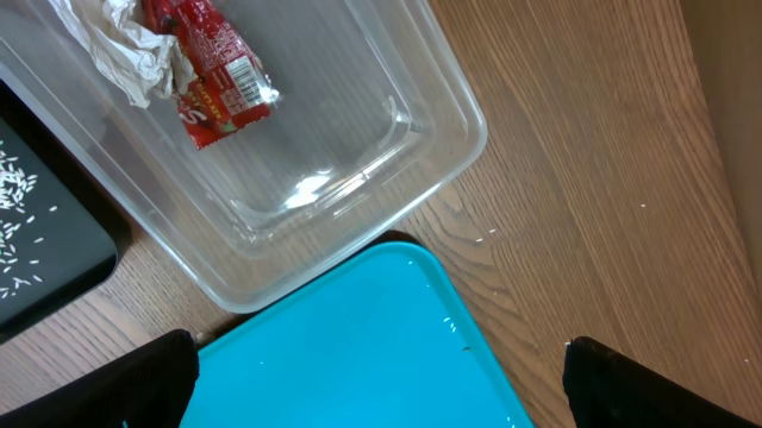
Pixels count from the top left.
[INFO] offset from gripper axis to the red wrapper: 0.105 metres left / 0.028 metres up
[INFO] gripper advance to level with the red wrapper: 0.197 metres
